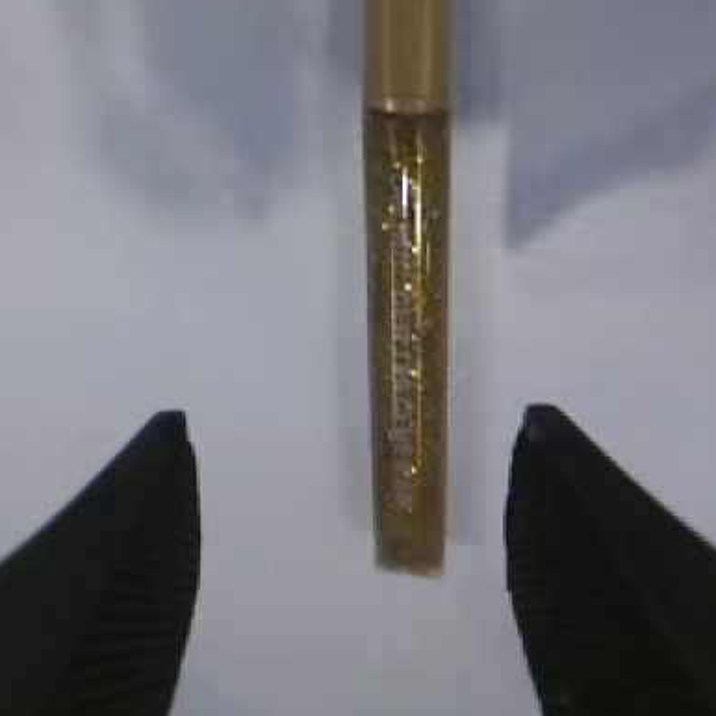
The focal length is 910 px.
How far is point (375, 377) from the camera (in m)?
0.162
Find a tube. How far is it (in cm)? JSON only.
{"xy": [407, 223], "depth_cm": 14.9}
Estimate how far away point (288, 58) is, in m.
0.152
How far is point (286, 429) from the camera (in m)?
0.185
